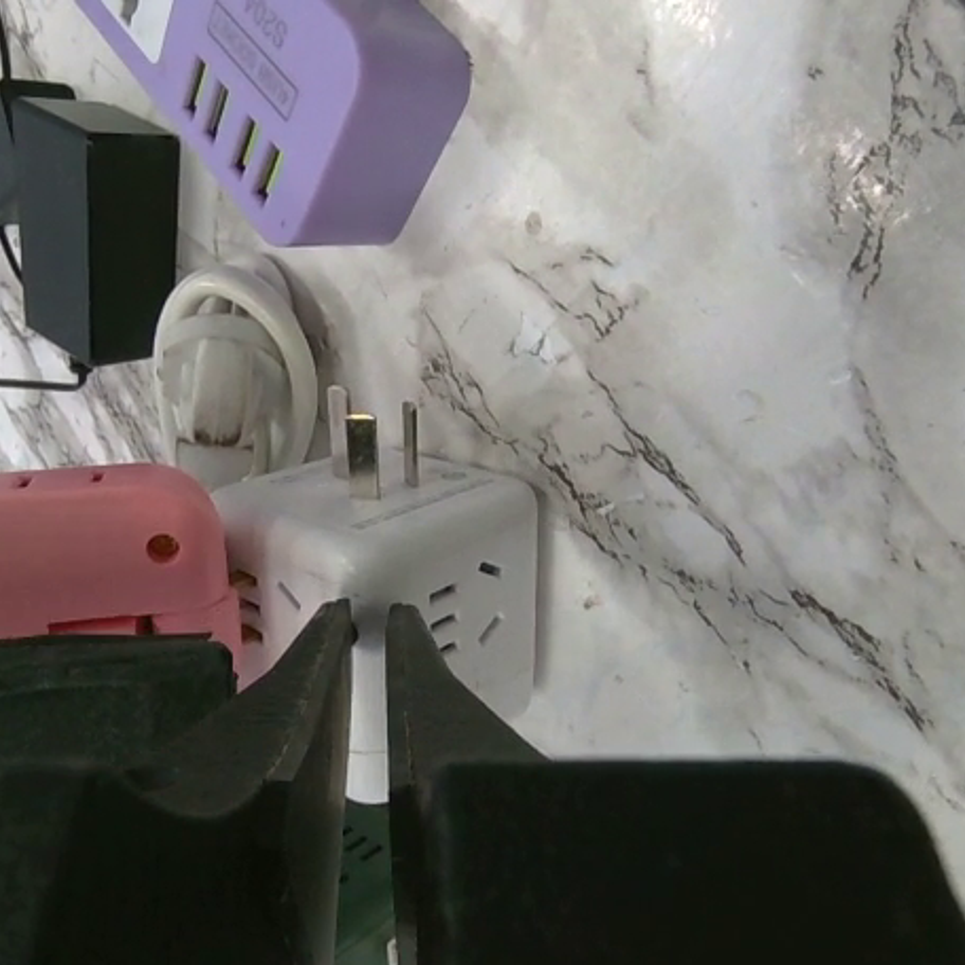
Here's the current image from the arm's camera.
(1) If something struck the long purple power strip on its left as seen in the photo, would the long purple power strip move toward the edge or the middle of the frame?
Solution: The middle.
(2) Which way should the camera pan to bring the long purple power strip to the middle of the frame: left or right?
Solution: Left.
